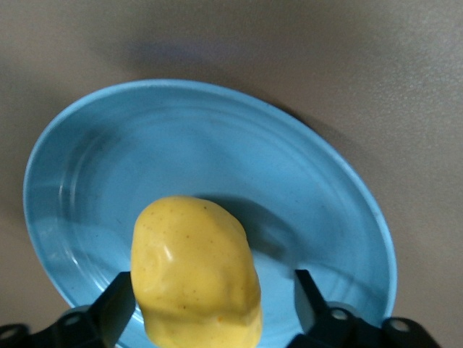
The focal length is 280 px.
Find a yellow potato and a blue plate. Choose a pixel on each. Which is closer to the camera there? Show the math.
Yellow potato: at (195, 282), depth ≈ 11.1 cm
Blue plate: at (137, 143), depth ≈ 13.7 cm
Comparison: 11.1 < 13.7
Closer: yellow potato
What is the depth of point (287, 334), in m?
0.171
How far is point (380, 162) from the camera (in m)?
0.120
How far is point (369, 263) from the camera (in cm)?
12.6
